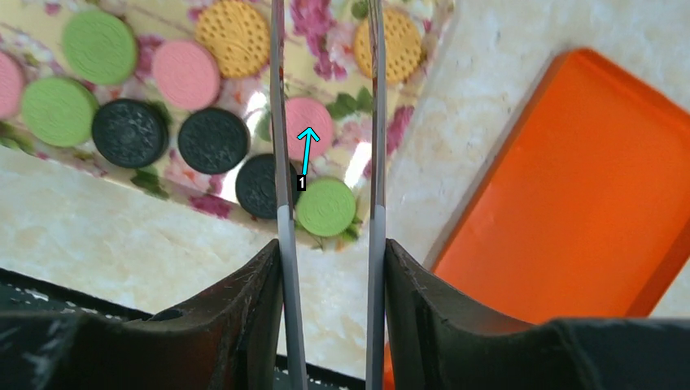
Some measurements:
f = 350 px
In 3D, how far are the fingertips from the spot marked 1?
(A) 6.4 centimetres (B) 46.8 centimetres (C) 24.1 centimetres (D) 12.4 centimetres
D
